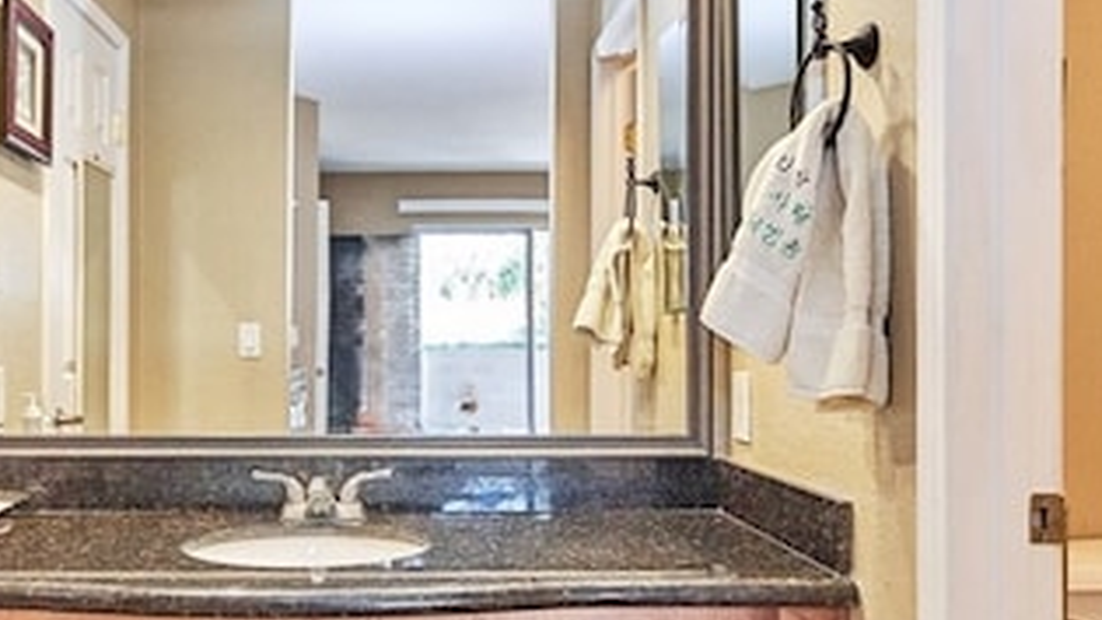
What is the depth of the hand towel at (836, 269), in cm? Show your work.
Opposite edges: (855, 97), (849, 402)
True size ≈ 39.7 cm
Apparent size = √((855 - 849)² + (402 - 97)²) = 305 px
Focal length ≈ 1100 px
Depth = focal length × true size / apparent size = 1100 × 39.7 / 305 = 143.2 cm
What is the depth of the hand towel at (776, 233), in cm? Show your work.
Opposite edges: (827, 101), (768, 365)
True size ≈ 36.4 cm
Apparent size = √((827 - 768)² + (365 - 101)²) = 271 px
Depth = focal length × true size / apparent size = 1100 × 36.4 / 271 = 147.7 cm
